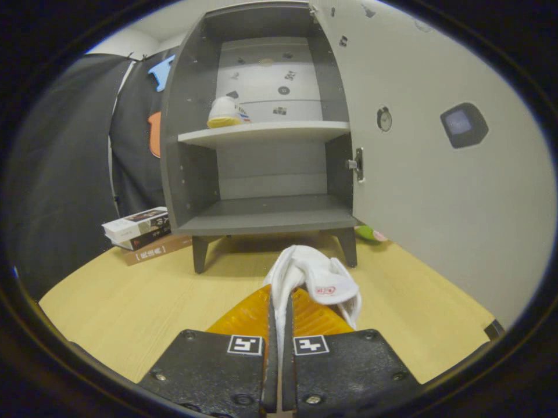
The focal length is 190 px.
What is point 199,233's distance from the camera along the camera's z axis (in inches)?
12.34

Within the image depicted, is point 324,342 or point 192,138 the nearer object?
point 324,342

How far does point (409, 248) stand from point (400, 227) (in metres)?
0.033

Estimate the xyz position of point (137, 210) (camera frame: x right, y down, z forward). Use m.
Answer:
(-0.719, 0.005, 0.751)

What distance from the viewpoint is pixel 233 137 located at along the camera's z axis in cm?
36.0

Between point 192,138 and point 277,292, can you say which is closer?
point 277,292

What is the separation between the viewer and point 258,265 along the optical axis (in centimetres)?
41.7

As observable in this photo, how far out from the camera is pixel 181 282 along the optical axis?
13.17 inches

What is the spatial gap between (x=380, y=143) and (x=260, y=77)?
1.767ft

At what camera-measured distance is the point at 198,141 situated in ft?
1.155

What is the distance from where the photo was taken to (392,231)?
0.693 feet

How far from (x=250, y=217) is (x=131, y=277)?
356mm

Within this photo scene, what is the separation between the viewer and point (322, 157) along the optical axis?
21.33 inches

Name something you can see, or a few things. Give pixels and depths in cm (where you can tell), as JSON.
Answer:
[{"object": "shoe cabinet", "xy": [260, 217], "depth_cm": 36.7}, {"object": "bench", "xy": [132, 302]}, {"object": "white shoe", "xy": [315, 278]}, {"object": "open door", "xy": [423, 191], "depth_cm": 14.8}]

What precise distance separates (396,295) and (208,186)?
52.4 centimetres

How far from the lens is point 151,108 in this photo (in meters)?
0.638

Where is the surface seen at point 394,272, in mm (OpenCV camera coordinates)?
(255, 159, 330)

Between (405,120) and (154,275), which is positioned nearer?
(405,120)
